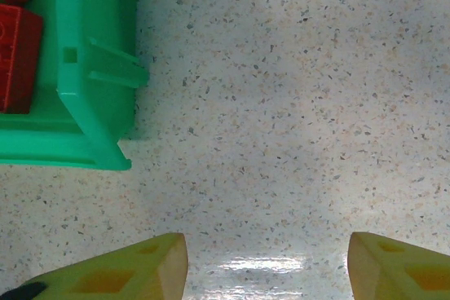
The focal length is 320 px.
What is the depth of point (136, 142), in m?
0.21
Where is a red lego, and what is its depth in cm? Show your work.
Location: (20, 25)
Edges: (21, 7), (21, 112)
Apparent size = 112 - 7 = 105 px
True size ≈ 6.3 cm
Distance from the camera = focal length · true size / apparent size = 320 · 6.3 / 105 = 19.2 cm
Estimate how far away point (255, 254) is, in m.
0.21
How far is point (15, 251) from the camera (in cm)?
21.9
